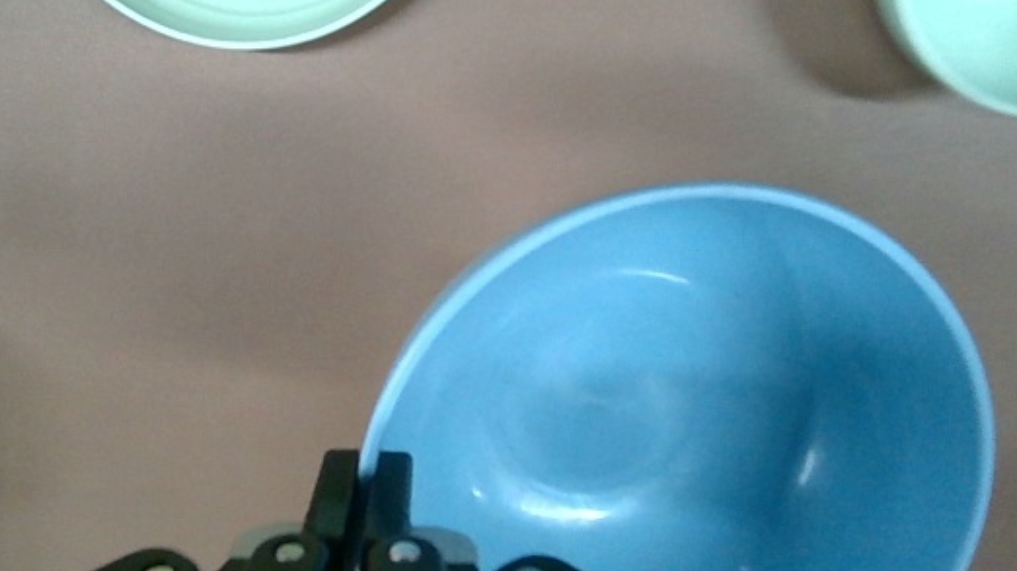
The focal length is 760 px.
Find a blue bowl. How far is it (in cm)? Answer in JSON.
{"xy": [708, 394], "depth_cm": 18.9}
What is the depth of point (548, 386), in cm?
19.3
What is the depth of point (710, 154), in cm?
34.1
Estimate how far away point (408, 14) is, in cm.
33.5
